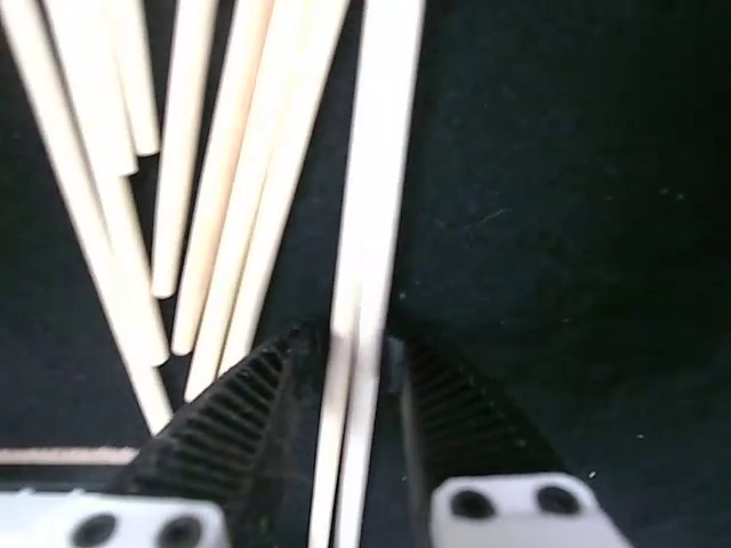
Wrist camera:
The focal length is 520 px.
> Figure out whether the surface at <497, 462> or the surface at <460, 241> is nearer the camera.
The surface at <497, 462>
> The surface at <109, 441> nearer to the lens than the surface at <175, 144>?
No
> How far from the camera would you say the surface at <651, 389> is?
126 millimetres
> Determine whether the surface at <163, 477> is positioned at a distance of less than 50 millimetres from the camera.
No
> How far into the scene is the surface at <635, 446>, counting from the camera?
136 millimetres
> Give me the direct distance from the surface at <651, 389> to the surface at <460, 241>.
63 millimetres
